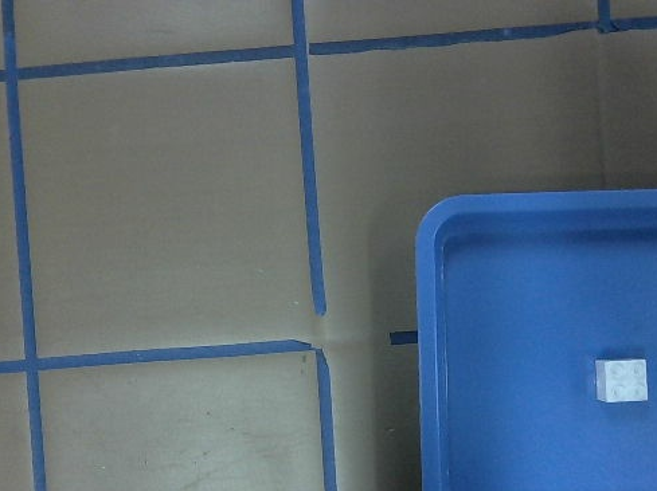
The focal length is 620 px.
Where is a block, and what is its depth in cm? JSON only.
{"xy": [620, 378], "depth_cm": 48.2}
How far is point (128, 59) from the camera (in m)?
0.512
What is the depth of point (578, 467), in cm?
50.3
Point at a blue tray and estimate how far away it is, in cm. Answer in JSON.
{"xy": [543, 285], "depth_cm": 50.3}
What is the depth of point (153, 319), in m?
0.513
